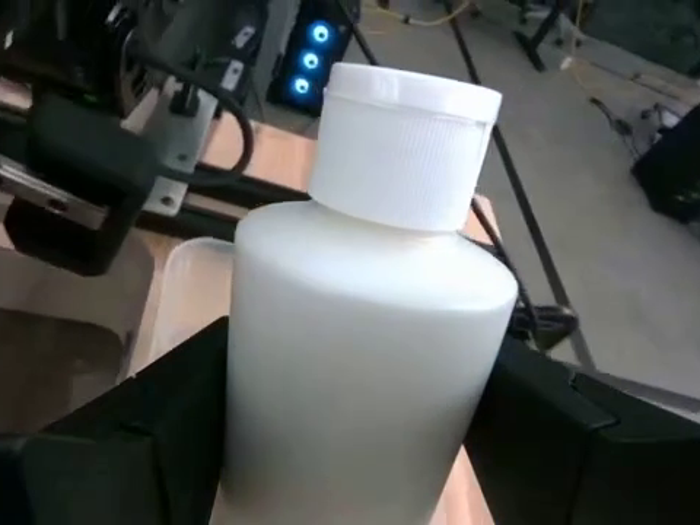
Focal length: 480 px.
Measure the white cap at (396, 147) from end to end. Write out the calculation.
True span ~ 2.7 cm
Edge pixels: (320, 132), (482, 165)
Span in the image = sqrt((482 - 320)**2 + (165 - 132)**2) = 165 px
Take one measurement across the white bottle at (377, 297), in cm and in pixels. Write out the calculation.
True span ~ 4.5 cm
Edge pixels: (234, 292), (513, 303)
Span in the image = sqrt((513 - 234)**2 + (303 - 292)**2) = 279 px
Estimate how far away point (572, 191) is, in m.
2.522
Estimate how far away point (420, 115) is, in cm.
7.0
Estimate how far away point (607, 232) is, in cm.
234.9
